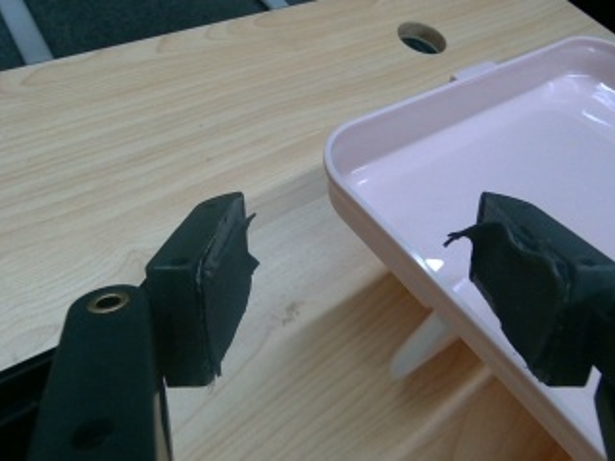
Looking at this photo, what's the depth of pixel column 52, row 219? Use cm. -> 23.8
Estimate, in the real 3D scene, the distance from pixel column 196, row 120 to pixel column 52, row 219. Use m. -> 0.110
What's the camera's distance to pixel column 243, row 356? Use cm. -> 21.4
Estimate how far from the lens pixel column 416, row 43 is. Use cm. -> 38.8
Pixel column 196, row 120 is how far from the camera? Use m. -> 0.293
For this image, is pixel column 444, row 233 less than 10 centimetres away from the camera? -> No
